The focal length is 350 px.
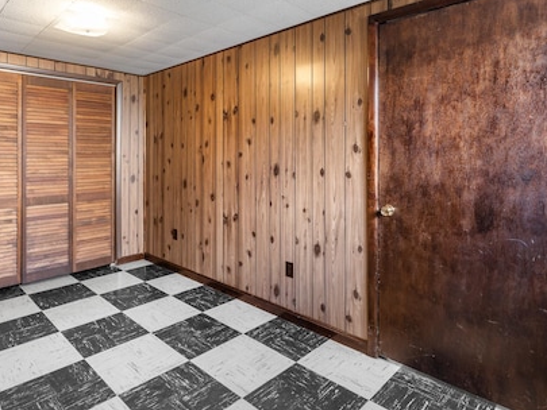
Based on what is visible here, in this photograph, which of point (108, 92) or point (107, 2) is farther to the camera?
point (108, 92)

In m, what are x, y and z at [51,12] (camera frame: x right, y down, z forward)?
(-1.50, -1.31, 2.14)

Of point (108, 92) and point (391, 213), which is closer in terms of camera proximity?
point (391, 213)

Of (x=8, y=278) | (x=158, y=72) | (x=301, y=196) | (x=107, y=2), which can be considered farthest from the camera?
(x=158, y=72)

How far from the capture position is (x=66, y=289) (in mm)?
3276

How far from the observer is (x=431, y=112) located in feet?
6.86

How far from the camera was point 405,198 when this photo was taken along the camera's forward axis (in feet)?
7.32

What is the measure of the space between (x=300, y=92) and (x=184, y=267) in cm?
223

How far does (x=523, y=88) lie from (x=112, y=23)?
2.55m

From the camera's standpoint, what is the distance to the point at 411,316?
2285 millimetres

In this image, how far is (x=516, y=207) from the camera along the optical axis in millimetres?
1906

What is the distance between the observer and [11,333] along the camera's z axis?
241cm

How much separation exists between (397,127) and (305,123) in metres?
0.67

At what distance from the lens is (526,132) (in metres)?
1.84

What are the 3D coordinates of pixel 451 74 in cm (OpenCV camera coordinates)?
(96, -72, 200)

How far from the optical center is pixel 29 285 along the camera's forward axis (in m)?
3.34

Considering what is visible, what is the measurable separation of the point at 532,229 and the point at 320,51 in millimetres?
1634

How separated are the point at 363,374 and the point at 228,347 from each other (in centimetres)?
84

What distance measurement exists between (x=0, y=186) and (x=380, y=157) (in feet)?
11.0

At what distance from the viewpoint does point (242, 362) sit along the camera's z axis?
2.28 meters

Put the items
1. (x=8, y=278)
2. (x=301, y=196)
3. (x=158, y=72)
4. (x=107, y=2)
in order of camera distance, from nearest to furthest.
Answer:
(x=107, y=2)
(x=301, y=196)
(x=8, y=278)
(x=158, y=72)

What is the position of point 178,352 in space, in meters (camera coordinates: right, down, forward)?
(-0.62, 0.94, 2.33)

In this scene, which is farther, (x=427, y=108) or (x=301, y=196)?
(x=301, y=196)
